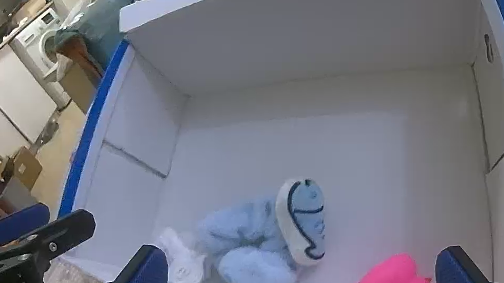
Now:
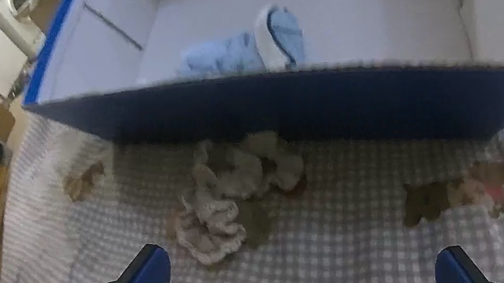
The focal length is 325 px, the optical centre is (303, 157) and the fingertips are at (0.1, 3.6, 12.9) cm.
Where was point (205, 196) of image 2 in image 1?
out of view
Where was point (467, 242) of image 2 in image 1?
out of view
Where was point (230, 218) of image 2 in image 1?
out of view
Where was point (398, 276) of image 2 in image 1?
out of view
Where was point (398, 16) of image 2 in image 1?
[423, 185]
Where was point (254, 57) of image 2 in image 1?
[275, 231]
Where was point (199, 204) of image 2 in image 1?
out of view
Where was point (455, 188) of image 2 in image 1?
out of view
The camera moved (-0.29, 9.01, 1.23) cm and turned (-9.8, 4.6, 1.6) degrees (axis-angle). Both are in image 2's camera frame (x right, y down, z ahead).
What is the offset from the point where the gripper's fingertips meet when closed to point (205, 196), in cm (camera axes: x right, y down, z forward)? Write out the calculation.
Same point in image 1: out of view, so can't triangulate
Estimated depth ≈ 18.3 cm
Right of the camera ≈ -5.7 cm
Down from the camera ≈ 2.3 cm
Offset = (right, down, depth) - fingertips = (-5.7, 2.3, 18.3) - (0.1, 3.6, 12.9) = (-5.8, -1.3, 5.4) cm
If I closed now, would that point be between the fingertips? no
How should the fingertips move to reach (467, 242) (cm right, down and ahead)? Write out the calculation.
Same point in image 1: out of view, so can't triangulate
Estimated depth ≈ 14.5 cm
Right of the camera ≈ 8.2 cm
Down from the camera ≈ 4.3 cm
Offset = (right, down, depth) - fingertips = (8.2, 4.3, 14.5) - (0.1, 3.6, 12.9) = (8.1, 0.7, 1.6) cm
If I closed now, would that point be between the fingertips? no
